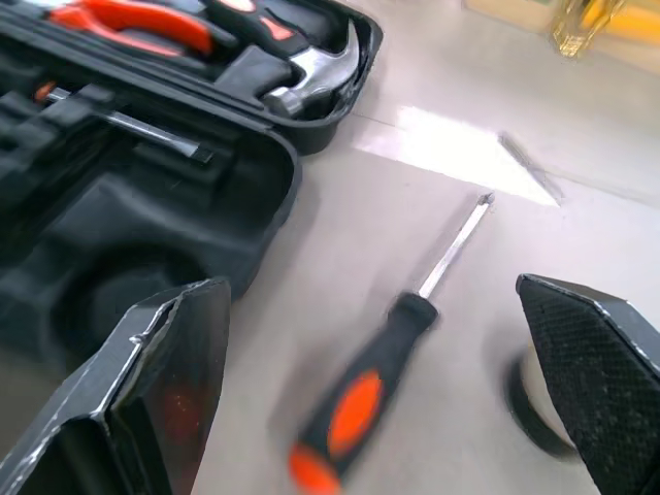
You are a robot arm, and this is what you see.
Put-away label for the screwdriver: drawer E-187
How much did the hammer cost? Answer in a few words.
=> Can't tell from the photo.
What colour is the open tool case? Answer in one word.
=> Black
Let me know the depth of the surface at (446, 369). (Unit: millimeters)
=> roughly 184 millimetres
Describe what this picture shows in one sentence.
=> A screwdriver lies on a pale surface between two dark gripper jaws, beside an open case holding a hammer and other tools.
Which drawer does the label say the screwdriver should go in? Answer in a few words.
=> Drawer E-187
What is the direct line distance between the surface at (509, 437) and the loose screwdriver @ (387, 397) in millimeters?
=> roughly 57 millimetres
